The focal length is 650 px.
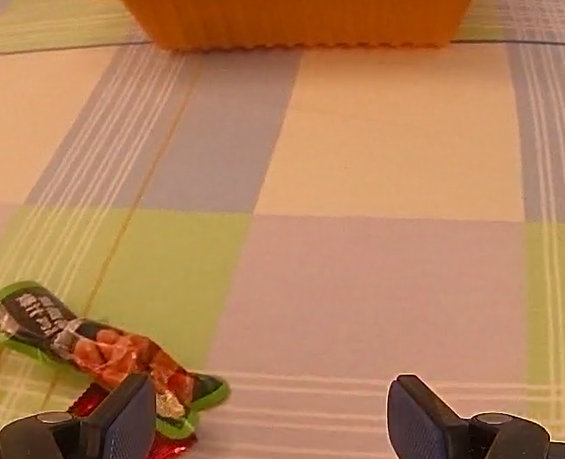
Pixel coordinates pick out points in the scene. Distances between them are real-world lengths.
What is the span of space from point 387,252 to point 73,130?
9.31 inches

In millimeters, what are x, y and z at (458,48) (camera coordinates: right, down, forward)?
(127, -130, 450)

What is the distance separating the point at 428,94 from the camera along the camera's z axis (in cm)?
41.7

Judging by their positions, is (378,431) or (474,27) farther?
(474,27)

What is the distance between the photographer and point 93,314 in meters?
0.33

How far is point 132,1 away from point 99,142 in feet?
0.33

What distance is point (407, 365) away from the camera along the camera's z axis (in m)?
0.29

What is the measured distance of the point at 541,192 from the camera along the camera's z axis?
0.35 metres

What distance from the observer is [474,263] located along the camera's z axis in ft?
1.06

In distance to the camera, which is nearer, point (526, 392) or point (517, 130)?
point (526, 392)

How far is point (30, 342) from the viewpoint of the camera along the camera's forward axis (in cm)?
28.2

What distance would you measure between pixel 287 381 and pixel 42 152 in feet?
0.80

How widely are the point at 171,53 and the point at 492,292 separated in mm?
306

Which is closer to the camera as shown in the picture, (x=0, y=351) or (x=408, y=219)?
(x=0, y=351)

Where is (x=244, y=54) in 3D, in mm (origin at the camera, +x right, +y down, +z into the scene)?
(-28, -128, 472)

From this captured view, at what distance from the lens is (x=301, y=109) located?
0.42 m

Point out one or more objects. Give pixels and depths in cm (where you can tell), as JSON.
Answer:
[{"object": "green-and-red packet", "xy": [89, 343], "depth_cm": 27.7}, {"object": "red wrapper", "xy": [167, 445]}, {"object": "orange tray", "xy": [299, 13], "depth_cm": 42.5}]

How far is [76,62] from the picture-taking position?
497 millimetres
